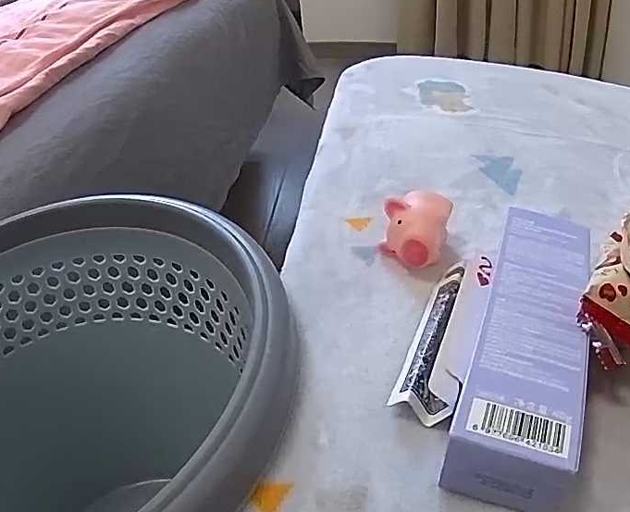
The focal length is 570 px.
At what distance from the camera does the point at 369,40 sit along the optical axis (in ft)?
6.589

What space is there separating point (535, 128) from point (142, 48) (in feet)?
1.510

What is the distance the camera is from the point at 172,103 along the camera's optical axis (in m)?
0.661

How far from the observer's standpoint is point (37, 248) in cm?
33.3

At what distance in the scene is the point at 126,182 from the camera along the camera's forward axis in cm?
55.3

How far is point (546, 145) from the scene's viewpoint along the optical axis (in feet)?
1.342

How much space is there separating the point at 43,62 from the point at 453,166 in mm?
454

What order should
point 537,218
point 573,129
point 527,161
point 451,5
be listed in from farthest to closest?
point 451,5, point 573,129, point 527,161, point 537,218

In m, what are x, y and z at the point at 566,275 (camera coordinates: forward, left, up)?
(0.231, -0.108, -0.003)

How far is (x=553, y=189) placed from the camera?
354 millimetres

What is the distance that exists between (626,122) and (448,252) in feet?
1.010

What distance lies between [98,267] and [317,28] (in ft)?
6.172

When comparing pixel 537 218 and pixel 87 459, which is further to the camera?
pixel 87 459

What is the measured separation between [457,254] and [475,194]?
0.068 meters

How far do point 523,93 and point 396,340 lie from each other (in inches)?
14.22

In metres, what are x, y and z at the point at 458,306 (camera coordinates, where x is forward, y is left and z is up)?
(0.231, -0.059, -0.019)

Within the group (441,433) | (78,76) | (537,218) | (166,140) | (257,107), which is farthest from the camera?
(257,107)

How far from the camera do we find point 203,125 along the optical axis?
751 mm

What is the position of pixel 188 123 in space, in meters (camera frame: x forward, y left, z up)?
(0.704, 0.155, 0.174)

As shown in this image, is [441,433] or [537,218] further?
[537,218]

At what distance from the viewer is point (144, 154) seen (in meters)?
0.589

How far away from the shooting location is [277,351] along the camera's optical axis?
21.7 cm

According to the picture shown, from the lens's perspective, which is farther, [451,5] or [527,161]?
[451,5]
